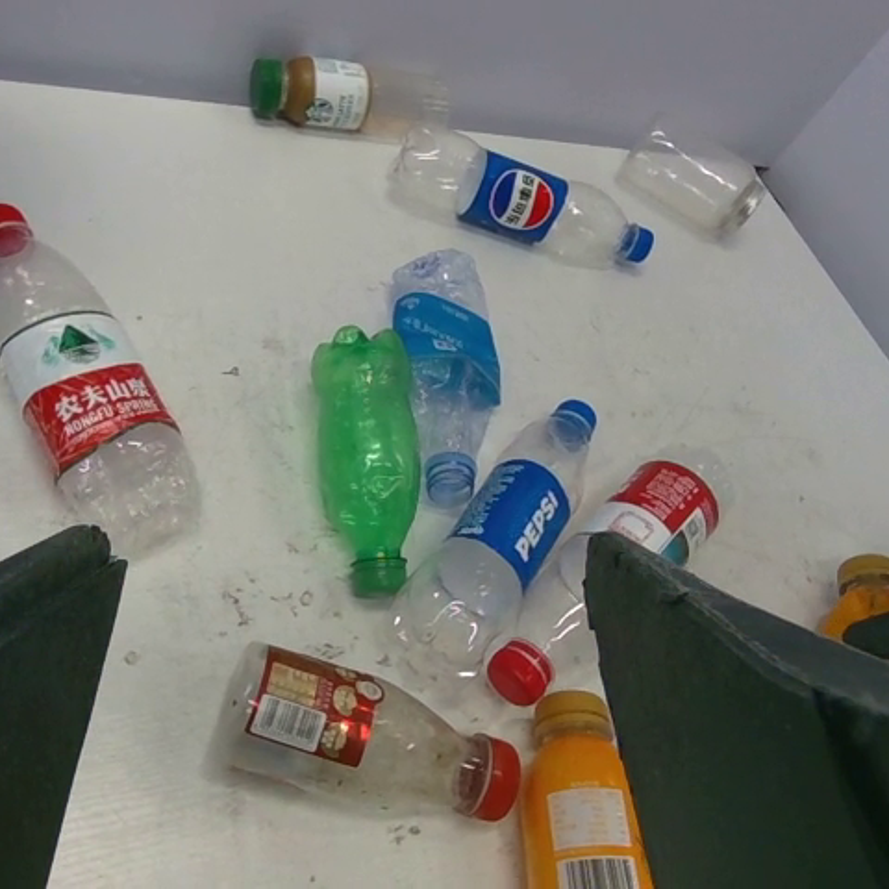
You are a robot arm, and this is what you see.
If a person looks straight into the lens, is the red cap at (517, 667) on their right side relative to the green bottle at (369, 452)?

no

To widen the gap between the green bottle at (369, 452) and the gold cap at (571, 708) by nudging only the gold cap at (571, 708), which side of the gold cap at (571, 708) do you touch, right or left, in the camera's view?

left

Seen from the camera, would moving rightward make the gripper's sideways miss of the red cap at (517, 667) worse?

no

